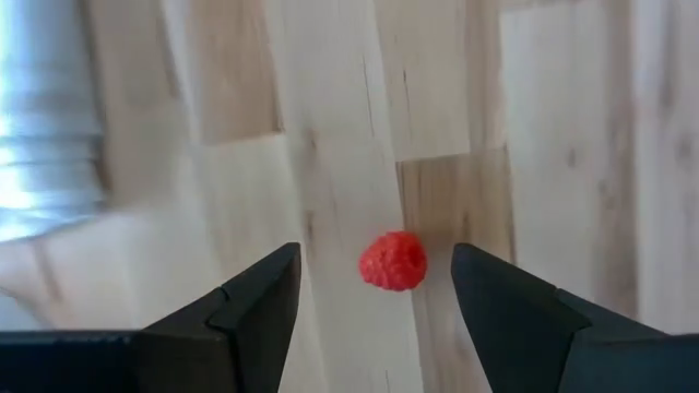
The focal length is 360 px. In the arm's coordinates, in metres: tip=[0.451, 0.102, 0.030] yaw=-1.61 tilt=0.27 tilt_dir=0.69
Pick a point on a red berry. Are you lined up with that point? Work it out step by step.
Red berry: pixel (394, 260)
Going straight down, the gripper lands at: (391, 240)
Offset right in the image ≈ 0.002 m
Offset up in the image ≈ -0.007 m
Image right, in the arm's axes = (cos(yaw), sin(yaw)) = (cos(-1.61), sin(-1.61)) = (-0.039, -0.999)
Image up, in the arm's axes = (-sin(yaw), cos(yaw)) = (0.999, -0.039)
Move = offset right · image right + offset up · image up = 0.002 · (-0.039, -0.999) + (-0.007) · (0.999, -0.039) = (-0.007, -0.002) m
Goal = tip + move = (0.451, 0.102) + (-0.007, -0.002) = (0.444, 0.100) m
Distance to move = √((-0.007)² + (-0.002)²) = 0.007 m
Lined up (within 0.02 m)? 0.007 < 0.02, so yes
